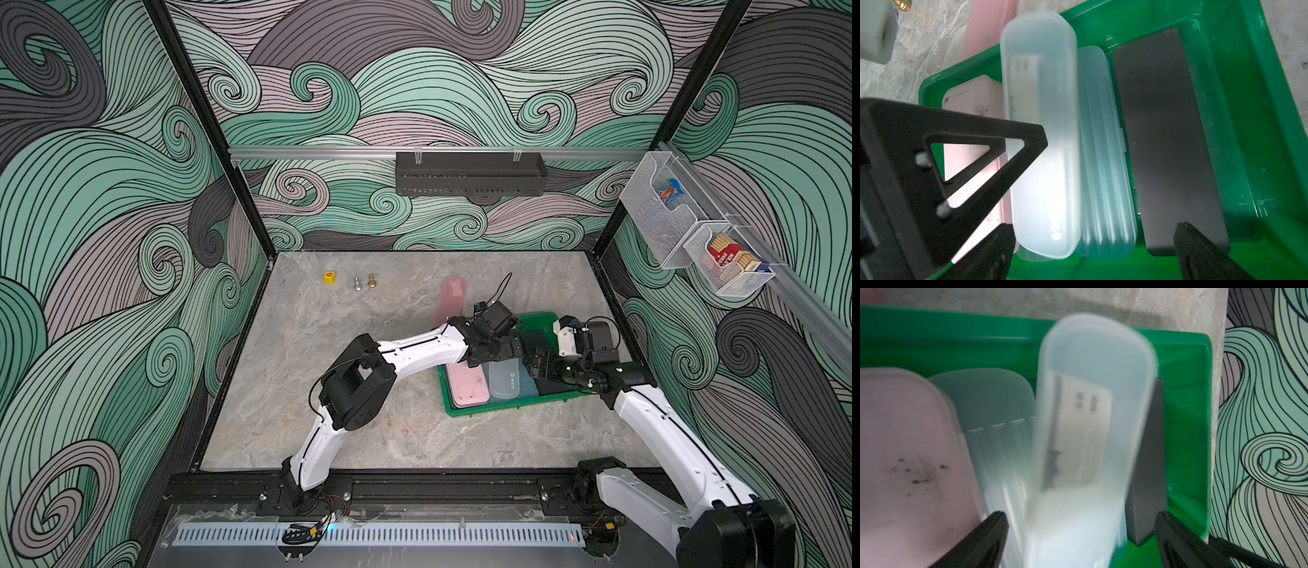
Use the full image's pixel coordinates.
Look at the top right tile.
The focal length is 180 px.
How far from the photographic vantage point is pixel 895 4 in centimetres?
33.6

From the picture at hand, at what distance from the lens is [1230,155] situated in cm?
16.4

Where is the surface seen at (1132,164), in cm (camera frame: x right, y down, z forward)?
(4.7, 2.2, 16.7)

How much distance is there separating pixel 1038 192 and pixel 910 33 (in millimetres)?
404

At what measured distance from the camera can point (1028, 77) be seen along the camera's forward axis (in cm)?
16.8

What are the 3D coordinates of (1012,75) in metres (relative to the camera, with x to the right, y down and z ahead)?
(-0.070, -0.059, 0.171)

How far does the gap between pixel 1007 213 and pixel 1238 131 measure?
24.2 cm

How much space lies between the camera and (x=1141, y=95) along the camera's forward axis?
0.552 feet

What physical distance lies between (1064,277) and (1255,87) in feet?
0.729

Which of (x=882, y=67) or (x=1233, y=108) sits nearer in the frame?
(x=1233, y=108)

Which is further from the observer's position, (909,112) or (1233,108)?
(1233,108)

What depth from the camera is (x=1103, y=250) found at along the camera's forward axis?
0.180m

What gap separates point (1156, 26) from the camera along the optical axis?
0.632 ft

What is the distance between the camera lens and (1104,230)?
182 mm

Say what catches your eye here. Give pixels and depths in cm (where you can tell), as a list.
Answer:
- black case (1167,140): 15.8 cm
- translucent blue case (1104,154): 18.7 cm
- pink pencil case (969,96): 21.4 cm
- clear pencil case (1058,145)
- storage box (1243,113)

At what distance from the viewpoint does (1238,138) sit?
0.160m

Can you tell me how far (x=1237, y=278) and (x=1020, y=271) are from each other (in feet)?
0.655

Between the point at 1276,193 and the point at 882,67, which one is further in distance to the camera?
the point at 882,67
